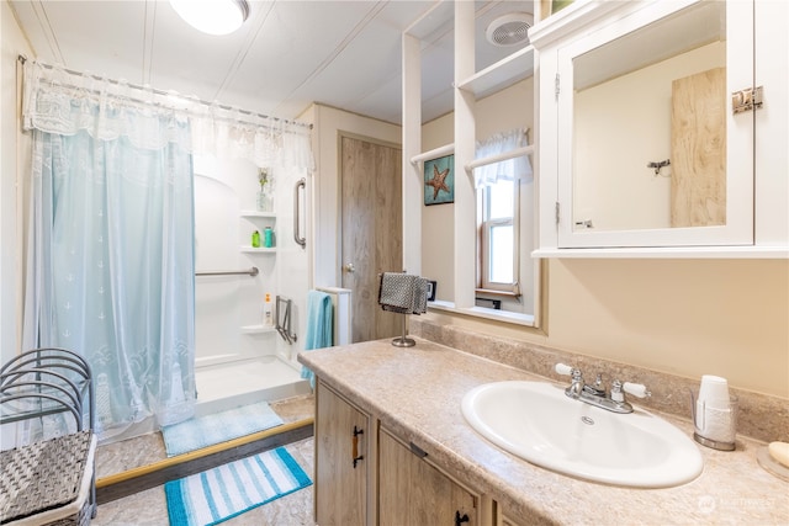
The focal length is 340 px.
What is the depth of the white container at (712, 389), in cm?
68.0
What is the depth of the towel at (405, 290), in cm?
140.6
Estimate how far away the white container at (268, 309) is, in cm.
326.2
